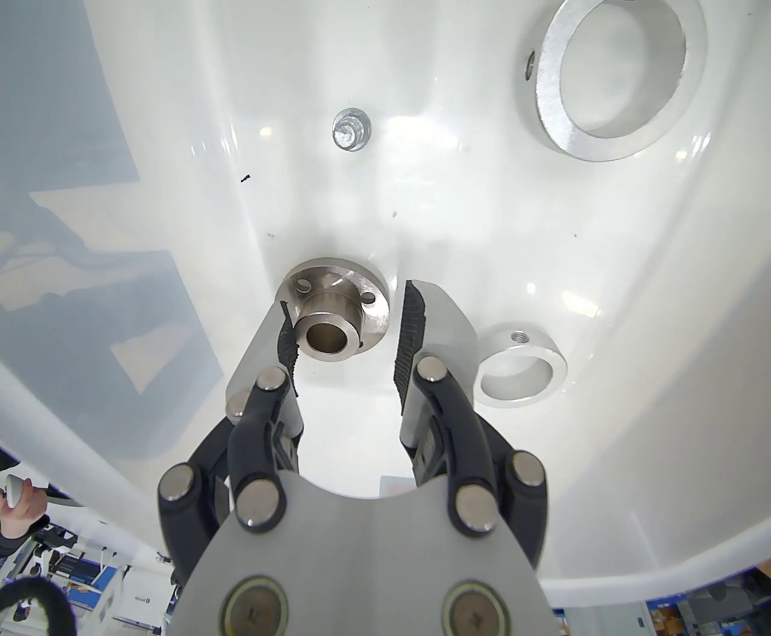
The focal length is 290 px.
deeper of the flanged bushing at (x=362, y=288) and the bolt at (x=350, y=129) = flanged bushing
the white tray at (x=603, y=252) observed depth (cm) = 12
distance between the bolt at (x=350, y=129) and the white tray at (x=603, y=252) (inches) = 4
